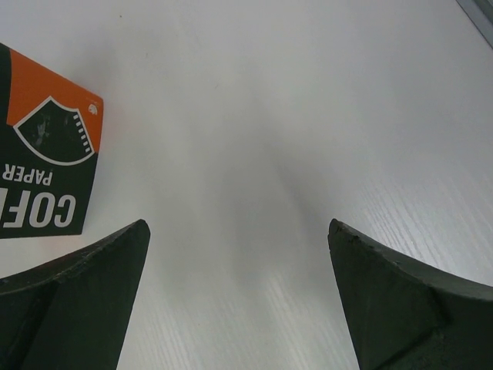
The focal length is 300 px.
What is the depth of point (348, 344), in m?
0.199
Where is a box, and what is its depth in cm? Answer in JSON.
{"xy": [50, 116], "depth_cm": 22.7}
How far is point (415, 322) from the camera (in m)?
0.076
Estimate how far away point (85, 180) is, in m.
0.266
